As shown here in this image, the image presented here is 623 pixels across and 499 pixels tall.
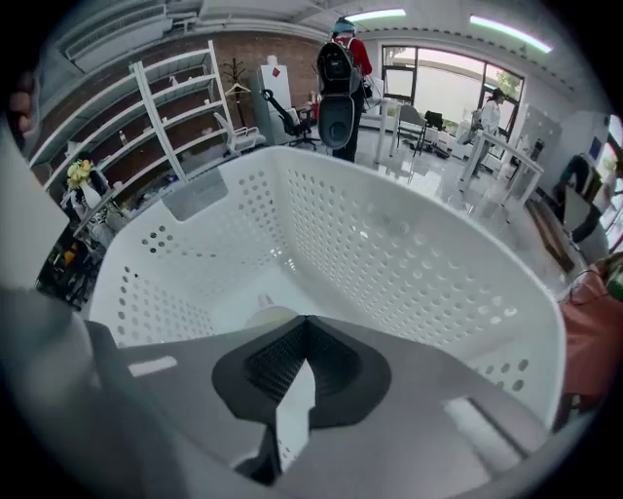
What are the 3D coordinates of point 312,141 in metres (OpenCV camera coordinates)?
(0.060, -1.891, 2.381)

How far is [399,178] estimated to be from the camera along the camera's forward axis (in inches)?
58.49

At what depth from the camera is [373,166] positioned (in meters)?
1.685

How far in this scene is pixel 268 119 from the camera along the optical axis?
218.8 centimetres

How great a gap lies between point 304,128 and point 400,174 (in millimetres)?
1728

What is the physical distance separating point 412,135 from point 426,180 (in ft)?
8.356

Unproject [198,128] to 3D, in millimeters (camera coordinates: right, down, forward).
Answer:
(-1928, -2014, 1760)

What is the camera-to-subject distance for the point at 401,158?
6.260ft

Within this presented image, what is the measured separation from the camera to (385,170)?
1.626m

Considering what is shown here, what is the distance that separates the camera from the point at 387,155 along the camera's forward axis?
1974 mm

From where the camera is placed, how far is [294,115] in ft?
6.212

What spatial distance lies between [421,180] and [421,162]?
793 mm

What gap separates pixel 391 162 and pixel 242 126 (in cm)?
267.7

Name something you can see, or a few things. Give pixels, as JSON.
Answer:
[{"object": "pale cup", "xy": [265, 317]}, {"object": "white basket", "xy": [409, 253]}]

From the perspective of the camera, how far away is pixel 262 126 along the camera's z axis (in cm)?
239.0
